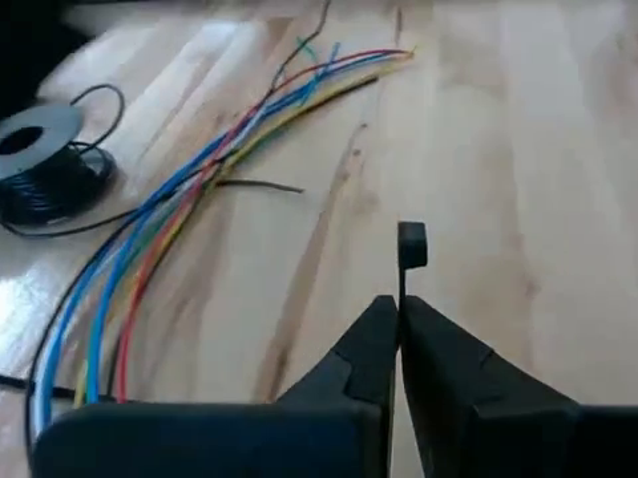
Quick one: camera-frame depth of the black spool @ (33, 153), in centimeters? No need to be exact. About 23 cm from the camera.
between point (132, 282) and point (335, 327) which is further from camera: Point (132, 282) is deeper.
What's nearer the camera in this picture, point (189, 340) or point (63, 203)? Point (189, 340) is closer to the camera.
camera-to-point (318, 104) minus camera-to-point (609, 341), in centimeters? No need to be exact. 14 cm behind.
